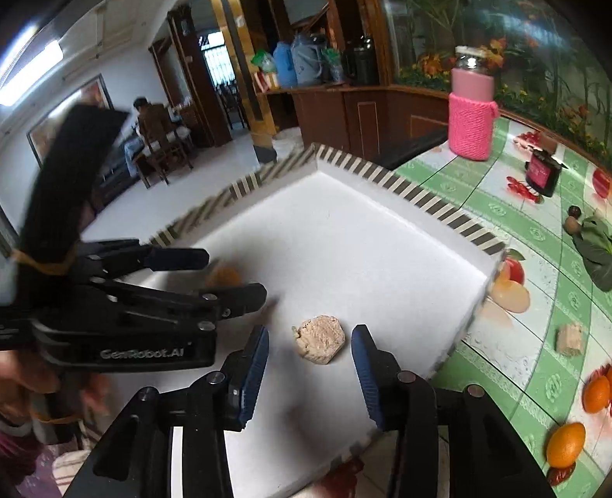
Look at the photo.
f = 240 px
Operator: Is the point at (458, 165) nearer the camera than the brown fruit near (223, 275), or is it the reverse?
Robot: brown fruit near (223, 275)
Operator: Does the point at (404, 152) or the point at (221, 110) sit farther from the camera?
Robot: point at (221, 110)
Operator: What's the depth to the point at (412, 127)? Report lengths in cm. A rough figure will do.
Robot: 108
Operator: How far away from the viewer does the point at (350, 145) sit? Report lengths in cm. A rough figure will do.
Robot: 132
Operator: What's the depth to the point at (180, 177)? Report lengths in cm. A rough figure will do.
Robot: 266
